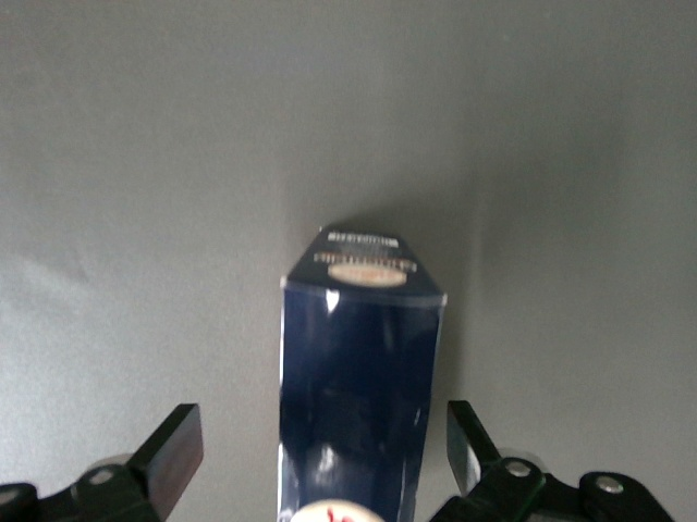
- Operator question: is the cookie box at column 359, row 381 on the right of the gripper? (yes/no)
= Yes
